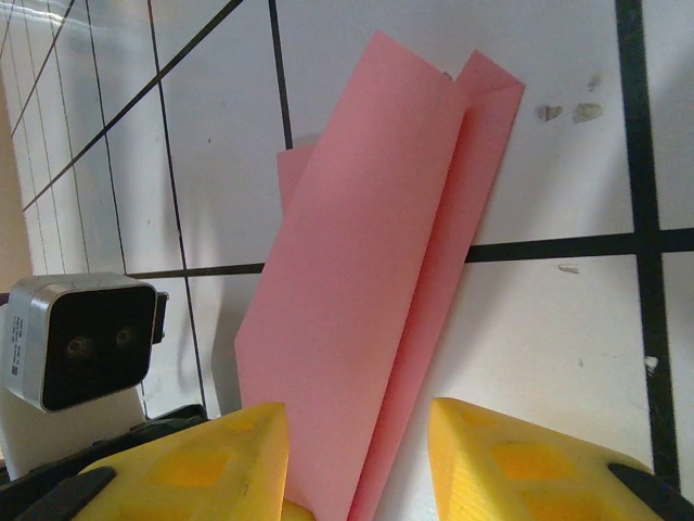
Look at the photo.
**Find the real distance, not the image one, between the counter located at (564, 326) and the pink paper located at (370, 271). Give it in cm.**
~4.5 cm

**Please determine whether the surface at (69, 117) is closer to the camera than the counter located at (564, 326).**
Nope.

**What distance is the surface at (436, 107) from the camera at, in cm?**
About 9.4 cm.

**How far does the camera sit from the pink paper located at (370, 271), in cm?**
I'd say 10.7 cm.

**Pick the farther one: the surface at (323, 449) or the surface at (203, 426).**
The surface at (323, 449), by depth.

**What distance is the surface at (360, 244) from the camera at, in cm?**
It's roughly 10.6 cm from the lens.

